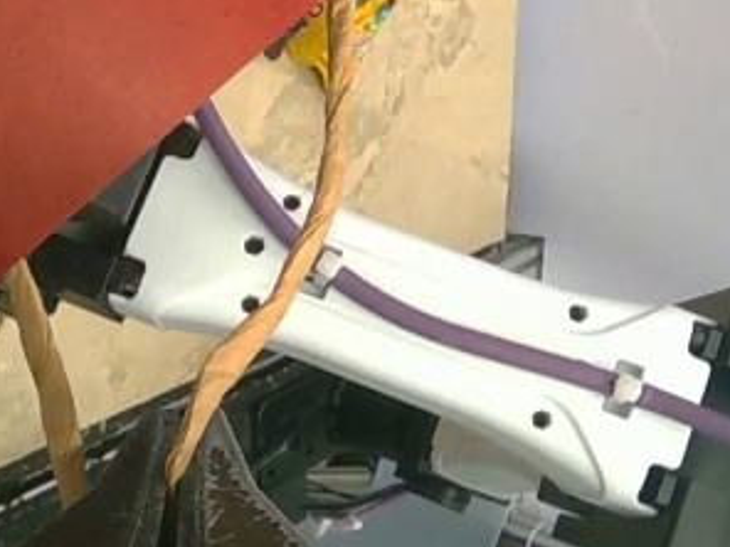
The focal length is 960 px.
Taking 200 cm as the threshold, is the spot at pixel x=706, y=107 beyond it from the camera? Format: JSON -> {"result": false}
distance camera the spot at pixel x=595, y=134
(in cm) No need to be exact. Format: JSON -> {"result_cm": 86}
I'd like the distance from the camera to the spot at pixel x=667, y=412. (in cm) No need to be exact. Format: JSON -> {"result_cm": 29}
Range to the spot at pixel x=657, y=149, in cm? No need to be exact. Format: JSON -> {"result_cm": 84}
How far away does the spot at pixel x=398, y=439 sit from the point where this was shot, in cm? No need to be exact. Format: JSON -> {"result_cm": 68}
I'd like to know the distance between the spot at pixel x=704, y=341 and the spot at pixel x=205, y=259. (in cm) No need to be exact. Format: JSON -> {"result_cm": 15}
